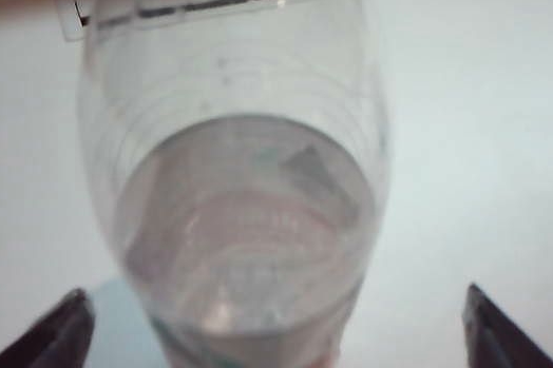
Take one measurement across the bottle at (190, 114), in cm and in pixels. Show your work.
Physical span ≈ 20.4 cm
Opposite edges: (78, 114), (386, 114)
Span in pixels = 386 - 78 = 308 px
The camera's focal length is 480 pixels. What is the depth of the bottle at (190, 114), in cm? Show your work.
Depth = focal length * physical span / span in pixels = 480 * 20.4 / 308 = 31.8 cm
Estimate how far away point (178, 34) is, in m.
0.38
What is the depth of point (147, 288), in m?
0.24
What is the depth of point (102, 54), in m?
0.36
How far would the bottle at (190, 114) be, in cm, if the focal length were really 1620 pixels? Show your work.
Depth = focal length * physical span / span in pixels = 1620 * 20.4 / 308 = 107.3 cm
